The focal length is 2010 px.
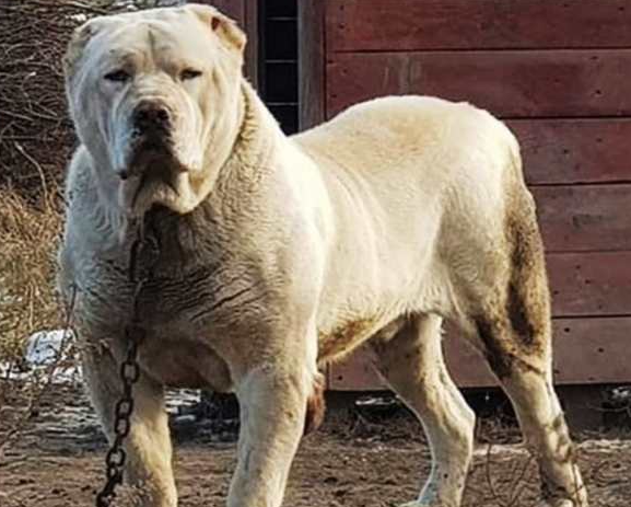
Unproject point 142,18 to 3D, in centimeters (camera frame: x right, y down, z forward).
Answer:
(-44, -60, 515)

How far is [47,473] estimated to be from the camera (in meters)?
7.95

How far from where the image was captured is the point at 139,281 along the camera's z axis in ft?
17.1

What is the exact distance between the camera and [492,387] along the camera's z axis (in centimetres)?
912

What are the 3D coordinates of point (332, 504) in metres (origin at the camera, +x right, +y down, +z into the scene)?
(0.06, 0.89, 7.17)

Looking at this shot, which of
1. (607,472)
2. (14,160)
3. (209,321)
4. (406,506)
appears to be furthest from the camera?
(14,160)

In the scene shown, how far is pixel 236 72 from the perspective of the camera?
5.28m

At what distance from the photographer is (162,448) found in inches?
215

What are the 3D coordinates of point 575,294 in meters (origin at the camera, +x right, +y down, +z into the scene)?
(1.16, 0.18, 8.98)

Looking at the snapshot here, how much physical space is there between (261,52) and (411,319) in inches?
126

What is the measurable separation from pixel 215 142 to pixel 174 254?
31 centimetres

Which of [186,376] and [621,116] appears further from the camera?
[621,116]

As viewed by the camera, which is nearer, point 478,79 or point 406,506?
point 406,506

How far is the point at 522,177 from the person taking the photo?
6.84 meters

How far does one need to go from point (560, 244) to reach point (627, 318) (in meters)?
0.46

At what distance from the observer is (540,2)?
8777 millimetres

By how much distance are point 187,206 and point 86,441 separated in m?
3.98

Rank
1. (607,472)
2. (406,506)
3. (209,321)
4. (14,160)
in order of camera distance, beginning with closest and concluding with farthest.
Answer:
(209,321) < (406,506) < (607,472) < (14,160)

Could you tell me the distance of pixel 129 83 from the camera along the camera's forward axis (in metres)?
4.98

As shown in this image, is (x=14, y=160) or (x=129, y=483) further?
(x=14, y=160)

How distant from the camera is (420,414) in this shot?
22.1 feet

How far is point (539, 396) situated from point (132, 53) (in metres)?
2.25

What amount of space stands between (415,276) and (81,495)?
5.76ft
